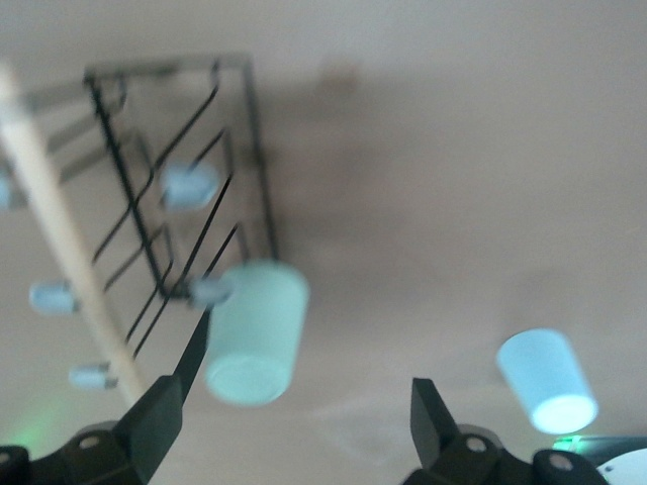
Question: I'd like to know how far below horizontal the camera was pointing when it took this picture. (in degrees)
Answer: 60

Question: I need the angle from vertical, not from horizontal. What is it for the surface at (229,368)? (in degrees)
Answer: 85

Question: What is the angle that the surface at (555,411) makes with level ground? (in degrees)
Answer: 5

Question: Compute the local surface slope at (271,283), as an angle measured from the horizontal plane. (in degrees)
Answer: 83

